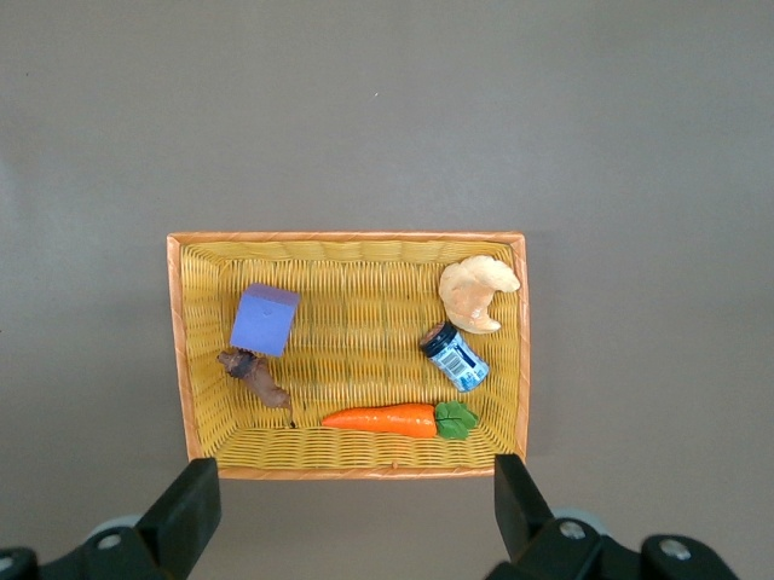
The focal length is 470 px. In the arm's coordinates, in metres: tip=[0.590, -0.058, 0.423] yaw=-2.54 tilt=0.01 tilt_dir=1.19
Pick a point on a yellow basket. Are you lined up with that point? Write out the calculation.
Yellow basket: pixel (367, 284)
Going straight down, the gripper lands at: (379, 299)
Offset right in the picture ≈ -0.015 m
Offset up in the picture ≈ 0.020 m
Picture right, in the arm's axes = (cos(yaw), sin(yaw)) = (cos(-2.54), sin(-2.54)) = (-0.824, -0.566)
Picture up, in the arm's axes = (-sin(yaw), cos(yaw)) = (0.566, -0.824)
Move = offset right * picture right + offset up * picture up = -0.015 * (-0.824, -0.566) + 0.020 * (0.566, -0.824) = (0.024, -0.008) m
Goal = tip + move = (0.590, -0.058) + (0.024, -0.008) = (0.614, -0.066) m
Distance to move = sqrt(0.024^2 + (-0.008)^2) = 0.025 m
Lined up (within 0.02 m)? 0.025 >= 0.02, so no
